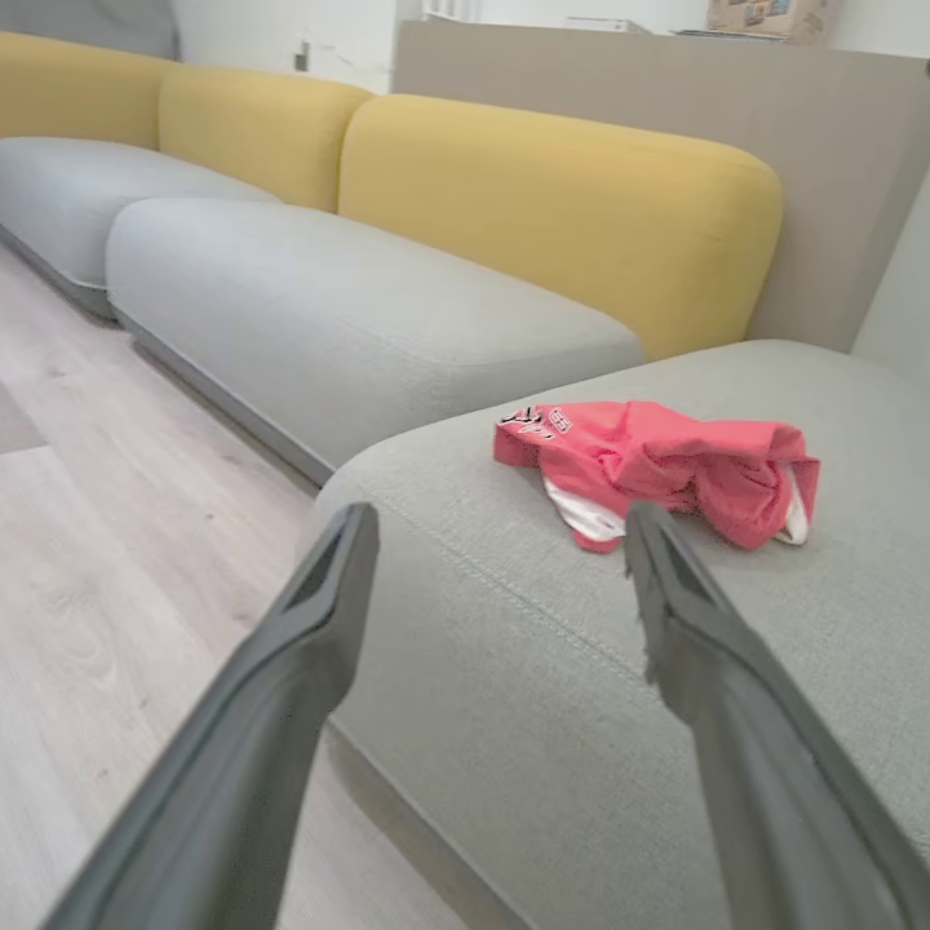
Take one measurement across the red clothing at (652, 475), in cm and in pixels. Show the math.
Actual size ≈ 20.4 cm
Edges: (545, 478), (818, 471)
Apparent size = sqrt((818 - 545)^2 + (478 - 471)^2) = 273 px
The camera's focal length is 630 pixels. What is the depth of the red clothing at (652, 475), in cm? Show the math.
Distance from the camera = focal length * actual size / apparent size = 630 * 20.4 / 273 = 47.1 cm
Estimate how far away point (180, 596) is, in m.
0.816
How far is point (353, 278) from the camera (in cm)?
104.3
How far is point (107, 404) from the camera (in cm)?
122.9
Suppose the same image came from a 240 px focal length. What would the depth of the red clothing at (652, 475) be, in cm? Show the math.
Distance from the camera = focal length * actual size / apparent size = 240 * 20.4 / 273 = 17.9 cm
